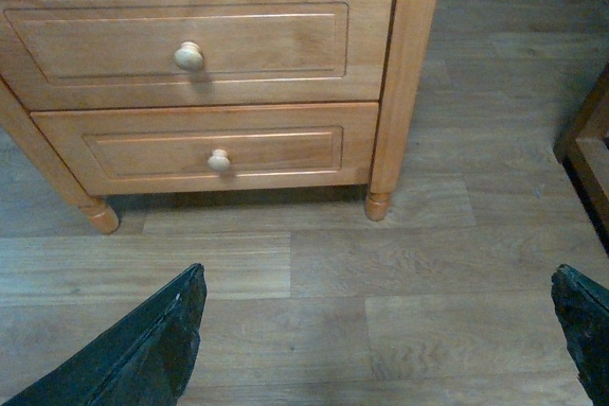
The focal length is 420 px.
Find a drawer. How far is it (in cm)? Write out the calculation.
Position in the image: (288, 145)
Opposite edges: (59, 153), (372, 144)
Apparent span = √((372 − 59)² + (153 − 144)²) = 313 px
Physical span ≈ 36.6 cm
Distance from the camera = focal length × physical span ÷ apparent span = 420 × 36.6 ÷ 313 = 49.1 cm
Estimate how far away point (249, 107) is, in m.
0.455
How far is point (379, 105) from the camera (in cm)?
46.9
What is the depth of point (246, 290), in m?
0.590
